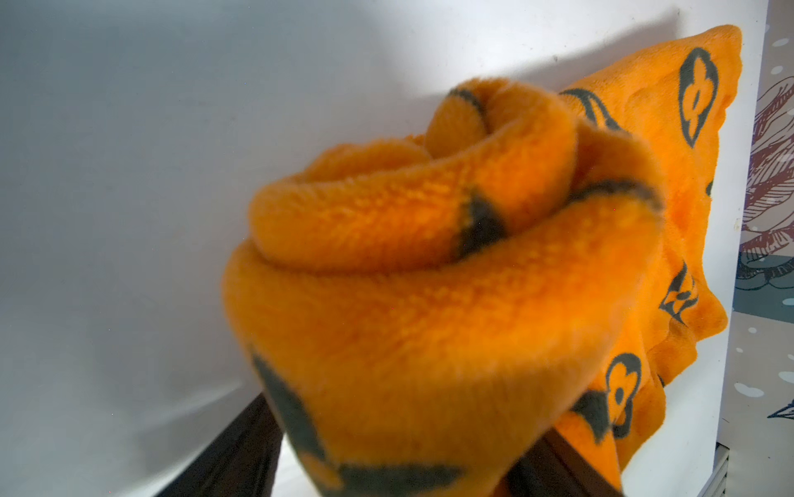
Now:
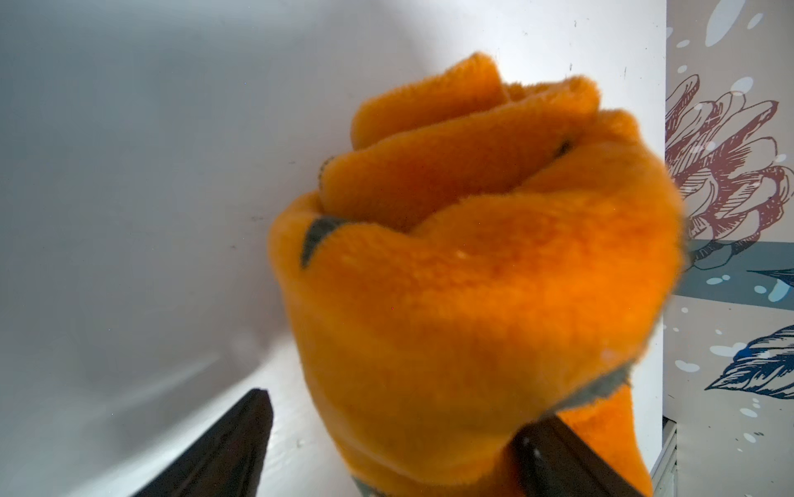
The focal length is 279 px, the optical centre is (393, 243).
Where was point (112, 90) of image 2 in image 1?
[320, 41]
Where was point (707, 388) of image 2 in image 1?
[771, 416]
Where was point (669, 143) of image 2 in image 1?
[753, 149]
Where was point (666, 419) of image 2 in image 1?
[719, 444]
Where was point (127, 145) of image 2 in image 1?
[325, 90]
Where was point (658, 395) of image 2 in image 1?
[714, 414]
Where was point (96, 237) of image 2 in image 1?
[298, 165]
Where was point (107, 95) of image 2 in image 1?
[317, 45]
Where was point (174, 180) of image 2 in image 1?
[352, 125]
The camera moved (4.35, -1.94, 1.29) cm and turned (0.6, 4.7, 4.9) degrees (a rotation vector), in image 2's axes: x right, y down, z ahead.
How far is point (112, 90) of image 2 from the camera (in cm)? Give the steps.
In image 1: (320, 41)
Lens distortion: small, but non-square pixels can throw off triangulation
Depth ≈ 8.1 cm
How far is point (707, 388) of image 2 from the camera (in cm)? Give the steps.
In image 1: (771, 416)
Lens distortion: small, but non-square pixels can throw off triangulation
Depth ≈ 44.4 cm
